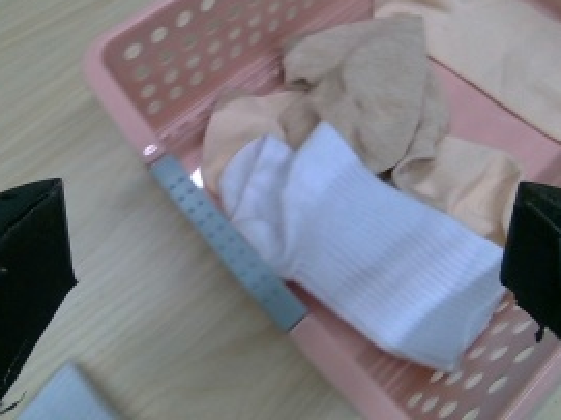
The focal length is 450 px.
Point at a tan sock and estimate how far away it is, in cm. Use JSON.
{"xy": [369, 79], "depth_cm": 25.1}
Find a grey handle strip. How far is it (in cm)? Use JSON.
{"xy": [228, 243], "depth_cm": 16.2}
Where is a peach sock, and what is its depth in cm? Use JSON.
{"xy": [518, 69], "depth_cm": 28.3}
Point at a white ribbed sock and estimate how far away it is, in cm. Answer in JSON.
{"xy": [365, 243], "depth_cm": 20.8}
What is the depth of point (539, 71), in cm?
28.1
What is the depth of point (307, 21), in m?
0.30
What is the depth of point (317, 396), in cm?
21.7
